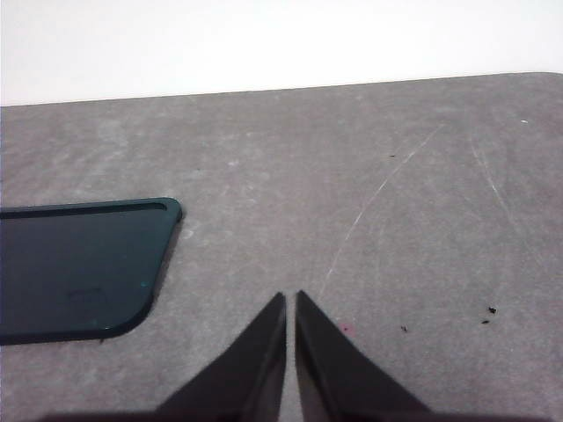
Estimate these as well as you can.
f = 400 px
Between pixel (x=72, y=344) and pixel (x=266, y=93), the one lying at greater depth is pixel (x=266, y=93).
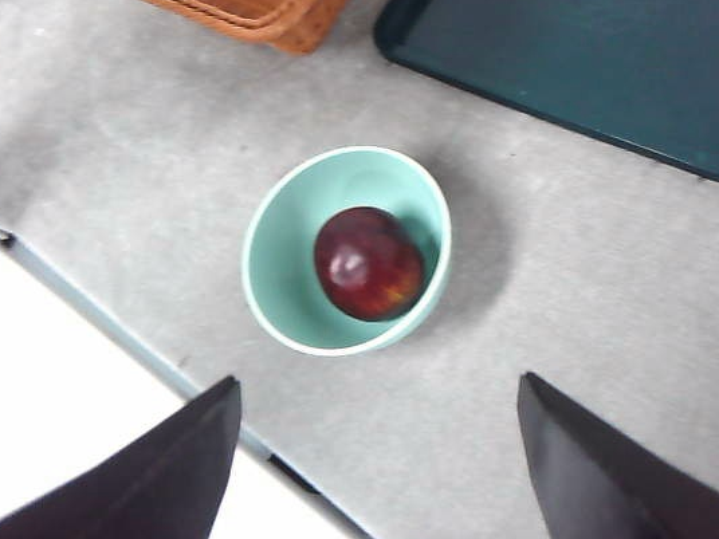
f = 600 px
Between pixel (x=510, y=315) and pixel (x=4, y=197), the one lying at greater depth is pixel (x=4, y=197).
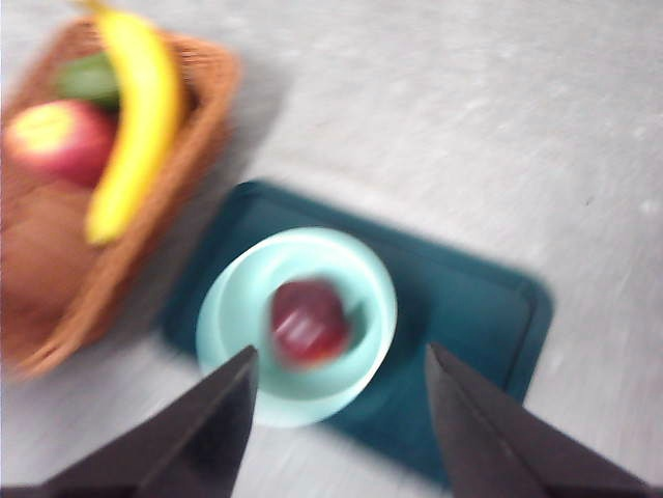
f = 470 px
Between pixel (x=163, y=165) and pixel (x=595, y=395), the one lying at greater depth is pixel (x=163, y=165).
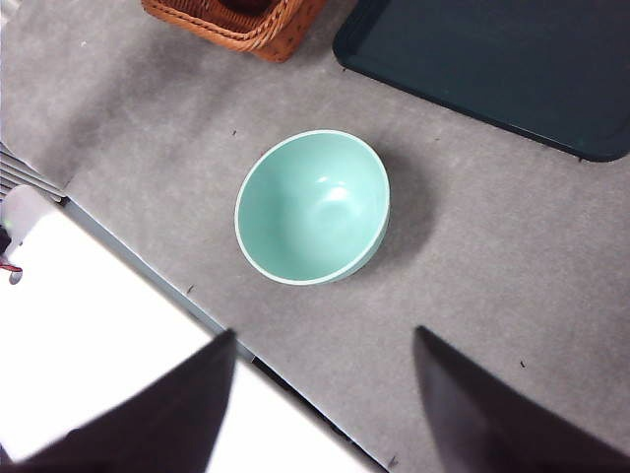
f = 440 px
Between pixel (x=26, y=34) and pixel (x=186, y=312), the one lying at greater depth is pixel (x=26, y=34).
